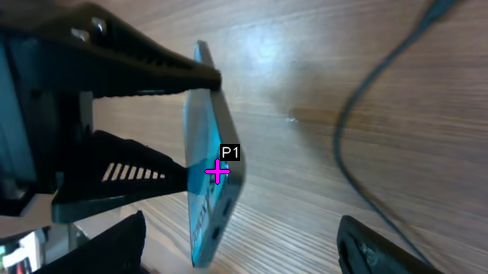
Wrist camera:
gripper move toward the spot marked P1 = 1 centimeter left / 2 centimeters up / 0 centimeters forward
